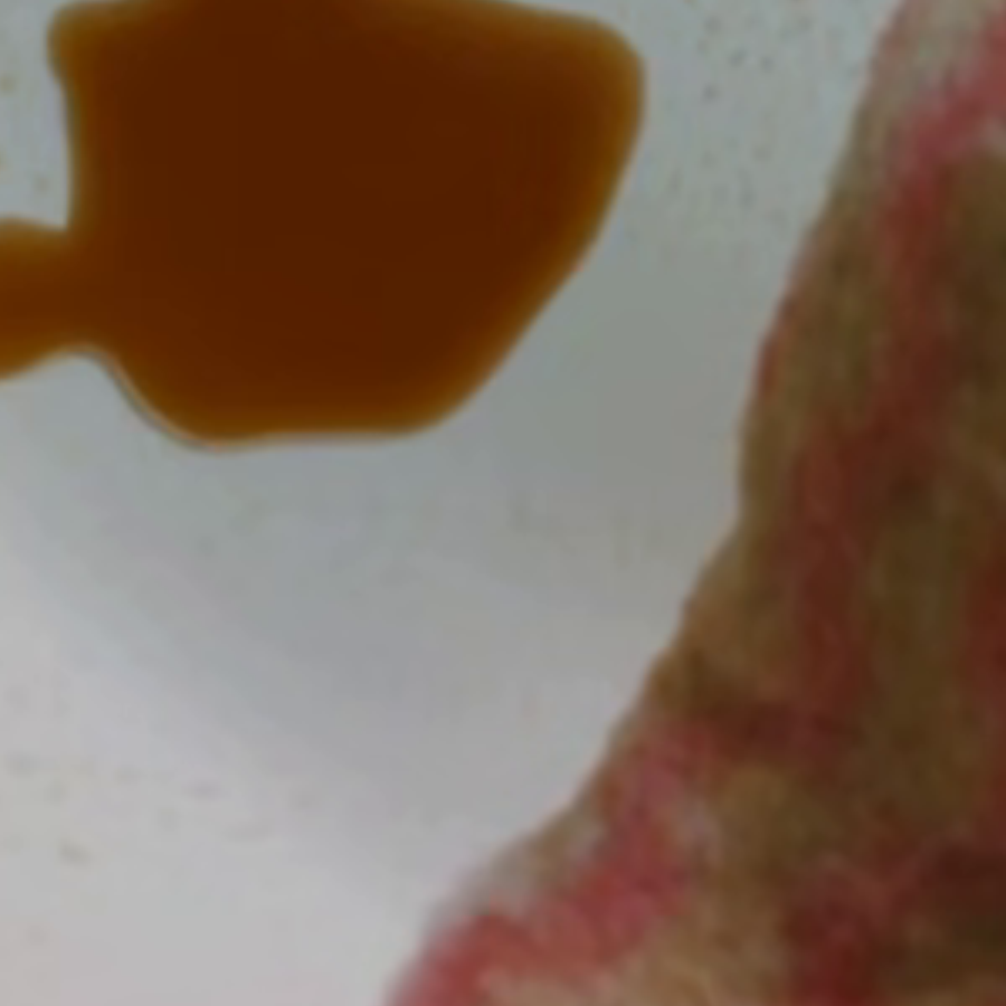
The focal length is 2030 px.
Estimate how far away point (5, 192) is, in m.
0.200
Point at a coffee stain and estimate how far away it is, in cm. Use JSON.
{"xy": [296, 212], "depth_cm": 19.8}
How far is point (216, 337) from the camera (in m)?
0.199
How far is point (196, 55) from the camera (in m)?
0.200
